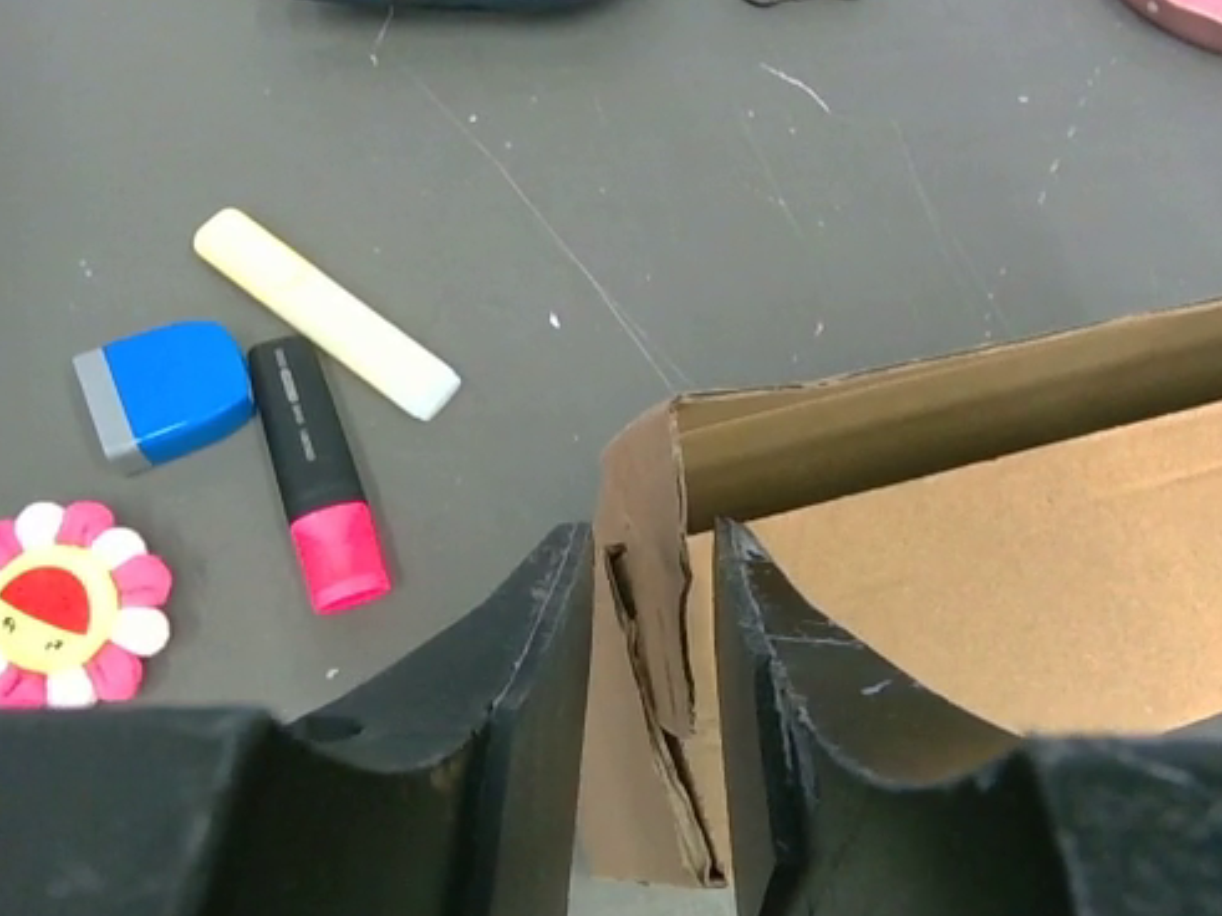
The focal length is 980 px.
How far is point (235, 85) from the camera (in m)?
0.419
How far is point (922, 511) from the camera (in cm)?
19.0
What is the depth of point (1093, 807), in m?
0.032
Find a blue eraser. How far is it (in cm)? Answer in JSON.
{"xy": [167, 389], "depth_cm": 34.0}
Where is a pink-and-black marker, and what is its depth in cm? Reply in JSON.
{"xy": [317, 471], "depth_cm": 34.2}
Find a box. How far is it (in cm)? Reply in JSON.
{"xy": [1146, 521], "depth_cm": 19.6}
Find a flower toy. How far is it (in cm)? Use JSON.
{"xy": [51, 626], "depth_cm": 30.6}
